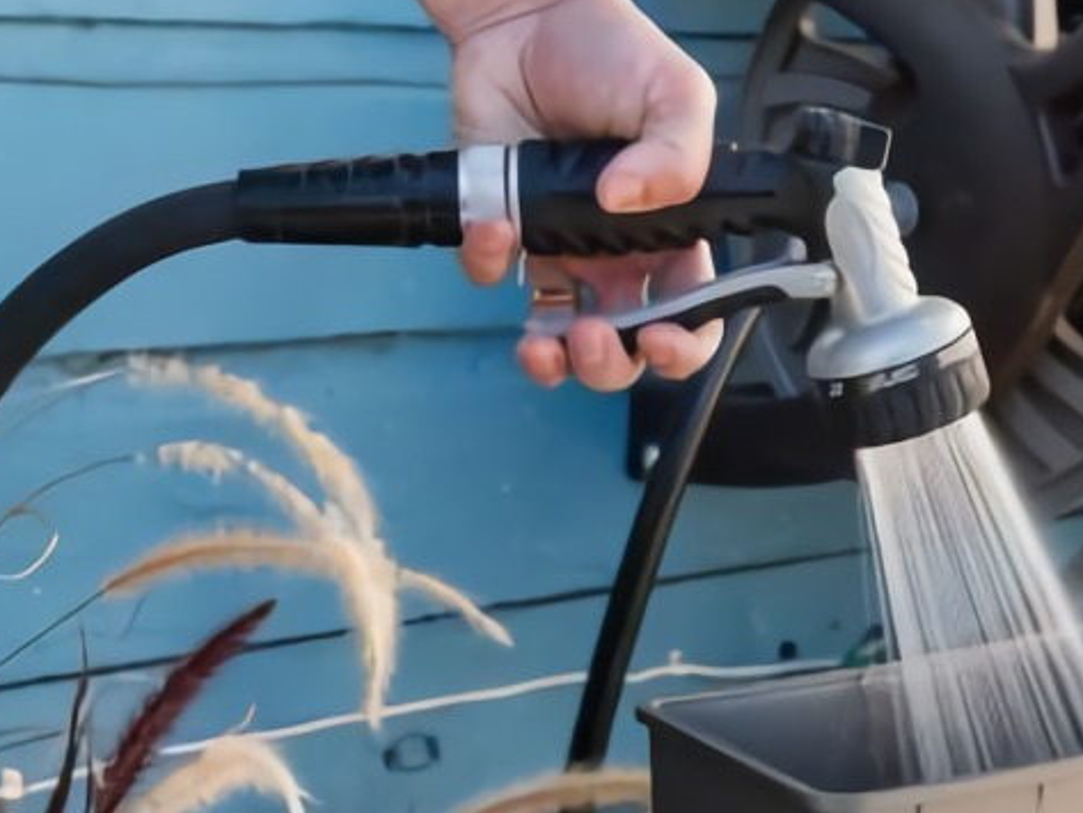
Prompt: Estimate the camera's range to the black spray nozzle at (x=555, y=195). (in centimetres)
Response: 122 cm

